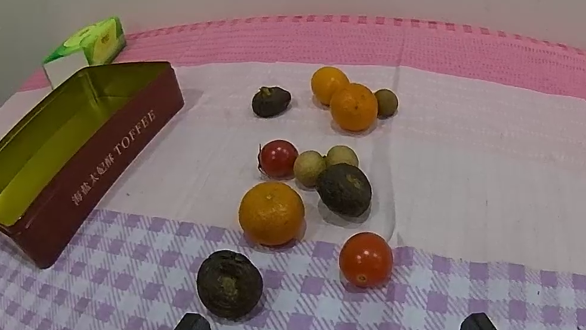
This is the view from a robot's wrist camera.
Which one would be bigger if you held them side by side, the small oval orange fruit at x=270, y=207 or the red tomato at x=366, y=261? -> the small oval orange fruit
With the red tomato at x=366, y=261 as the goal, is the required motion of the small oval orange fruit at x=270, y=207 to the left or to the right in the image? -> right
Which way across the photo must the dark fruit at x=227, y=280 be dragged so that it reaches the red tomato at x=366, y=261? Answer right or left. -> right
